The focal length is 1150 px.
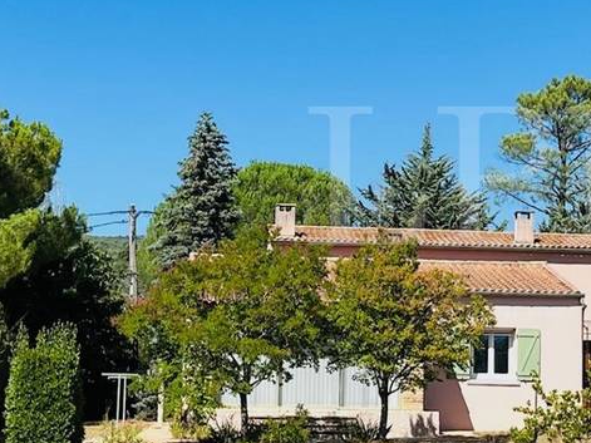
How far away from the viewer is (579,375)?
26318 millimetres

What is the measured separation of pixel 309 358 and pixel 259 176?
44.4 meters

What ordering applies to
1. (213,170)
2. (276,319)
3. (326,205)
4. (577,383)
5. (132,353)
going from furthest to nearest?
(326,205), (213,170), (132,353), (577,383), (276,319)

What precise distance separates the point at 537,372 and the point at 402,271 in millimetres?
7009

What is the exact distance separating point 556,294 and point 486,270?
111 inches

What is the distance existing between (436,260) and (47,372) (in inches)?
587

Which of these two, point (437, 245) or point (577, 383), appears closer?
point (577, 383)

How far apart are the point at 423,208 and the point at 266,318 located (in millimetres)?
31358

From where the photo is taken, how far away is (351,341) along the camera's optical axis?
66.5 feet

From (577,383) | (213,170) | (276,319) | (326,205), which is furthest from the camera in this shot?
(326,205)

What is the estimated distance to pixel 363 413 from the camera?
25168 millimetres

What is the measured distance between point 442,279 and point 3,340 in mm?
10359

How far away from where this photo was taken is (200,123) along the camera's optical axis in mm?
43940

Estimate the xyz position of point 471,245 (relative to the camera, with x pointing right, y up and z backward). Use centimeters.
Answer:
(507, -71, -3295)

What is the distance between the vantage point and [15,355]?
806 inches

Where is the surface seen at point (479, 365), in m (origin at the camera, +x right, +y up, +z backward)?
(4.25, -3.35, -26.31)

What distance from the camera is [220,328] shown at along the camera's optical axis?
19.5 meters

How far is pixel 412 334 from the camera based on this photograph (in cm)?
2003

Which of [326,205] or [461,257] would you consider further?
[326,205]

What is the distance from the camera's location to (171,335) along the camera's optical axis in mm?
20112

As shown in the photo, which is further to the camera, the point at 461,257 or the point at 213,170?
the point at 213,170

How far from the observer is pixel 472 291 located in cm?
2310

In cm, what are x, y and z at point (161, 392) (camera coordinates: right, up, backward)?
(-268, -347, -2417)
